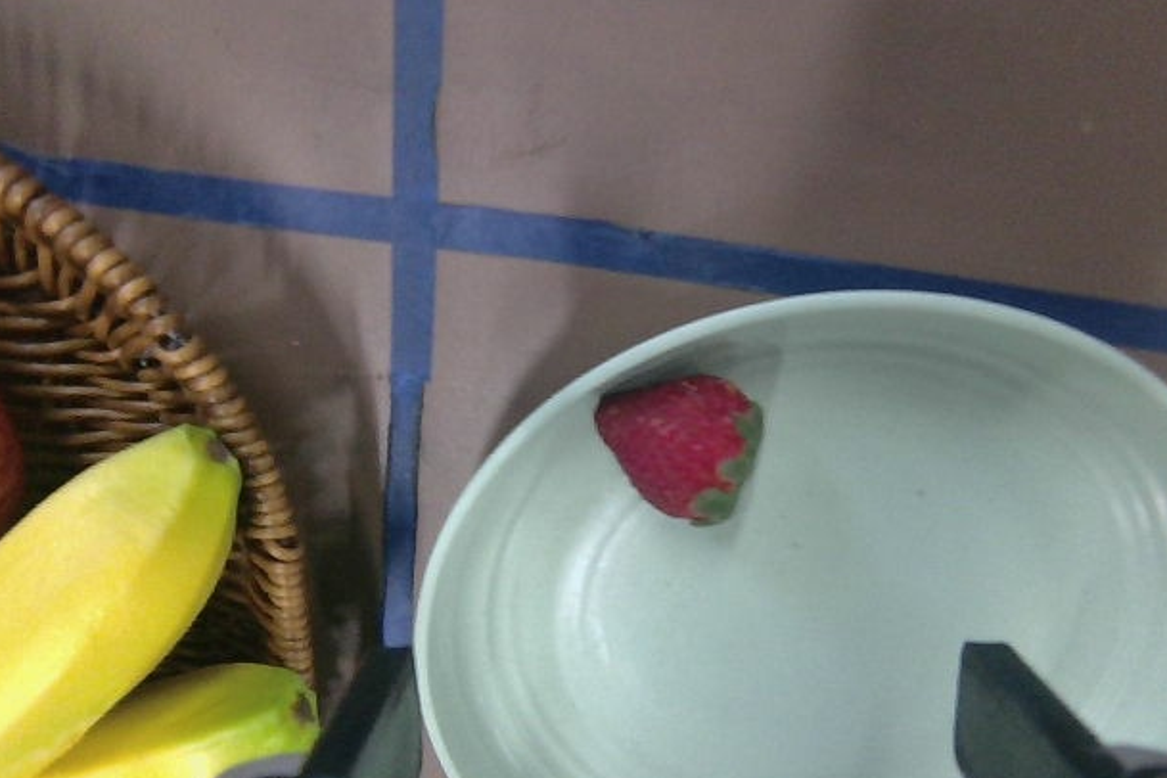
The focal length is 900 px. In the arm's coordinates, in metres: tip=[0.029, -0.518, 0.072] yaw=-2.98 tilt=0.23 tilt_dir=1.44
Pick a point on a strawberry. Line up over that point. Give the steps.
Strawberry: pixel (685, 435)
Where the gripper would land: (689, 510)
Error right in the picture ≈ 0.000 m
Error up in the picture ≈ 0.028 m
Picture right, in the arm's axes = (cos(yaw), sin(yaw)) = (cos(-2.98), sin(-2.98)) = (-0.987, -0.161)
Picture up, in the arm's axes = (-sin(yaw), cos(yaw)) = (0.161, -0.987)
Move = error right * picture right + error up * picture up = 0.000 * (-0.987, -0.161) + 0.028 * (0.161, -0.987) = (0.005, -0.028) m
New position = tip + move = (0.029, -0.518) + (0.005, -0.028) = (0.034, -0.546) m
Distance to move = sqrt(0.005^2 + (-0.028)^2) = 0.028 m
Lined up already (within 0.02 m)? 0.028 >= 0.02, so no
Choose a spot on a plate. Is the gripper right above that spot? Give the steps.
Plate: pixel (688, 717)
Where the gripper would land: (689, 510)
Error right in the picture ≈ 0.000 m
Error up in the picture ≈ -0.066 m
Picture right, in the arm's axes = (cos(yaw), sin(yaw)) = (cos(-2.98), sin(-2.98)) = (-0.987, -0.161)
Picture up, in the arm's axes = (-sin(yaw), cos(yaw)) = (0.161, -0.987)
Move = error right * picture right + error up * picture up = 0.000 * (-0.987, -0.161) + (-0.066) * (0.161, -0.987) = (-0.011, 0.065) m
New position = tip + move = (0.029, -0.518) + (-0.011, 0.065) = (0.018, -0.453) m
Distance to move = sqrt((-0.011)^2 + 0.065^2) = 0.066 m
Lined up (within 0.02 m)? 0.066 >= 0.02, so no
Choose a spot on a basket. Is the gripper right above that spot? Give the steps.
Basket: pixel (96, 366)
Where the gripper would land: (689, 510)
Error right in the picture ≈ -0.136 m
Error up in the picture ≈ 0.036 m
Picture right, in the arm's axes = (cos(yaw), sin(yaw)) = (cos(-2.98), sin(-2.98)) = (-0.987, -0.161)
Picture up, in the arm's axes = (-sin(yaw), cos(yaw)) = (0.161, -0.987)
Move = error right * picture right + error up * picture up = -0.136 * (-0.987, -0.161) + 0.036 * (0.161, -0.987) = (0.140, -0.014) m
New position = tip + move = (0.029, -0.518) + (0.140, -0.014) = (0.169, -0.532) m
Distance to move = sqrt(0.140^2 + (-0.014)^2) = 0.141 m
Lined up (within 0.02 m)? 0.141 >= 0.02, so no
